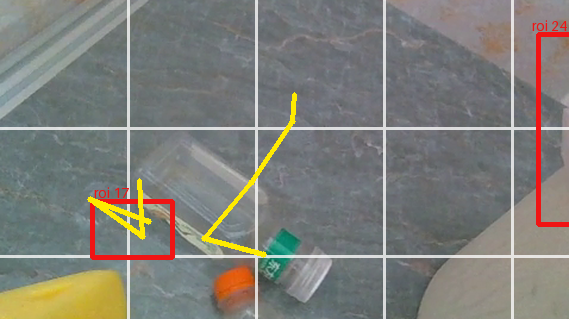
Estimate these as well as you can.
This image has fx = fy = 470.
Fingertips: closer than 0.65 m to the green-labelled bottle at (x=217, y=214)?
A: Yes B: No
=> A
